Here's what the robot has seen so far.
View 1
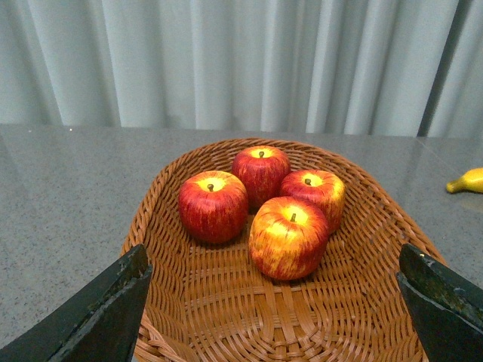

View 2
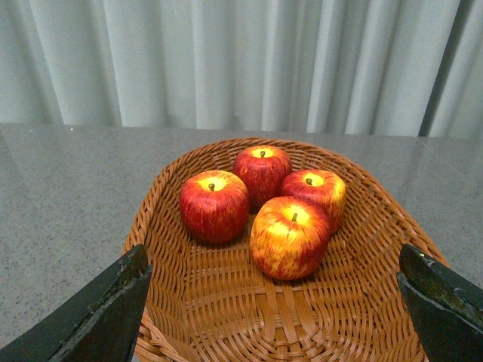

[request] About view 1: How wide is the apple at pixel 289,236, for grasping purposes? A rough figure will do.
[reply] I'd say 65 mm.
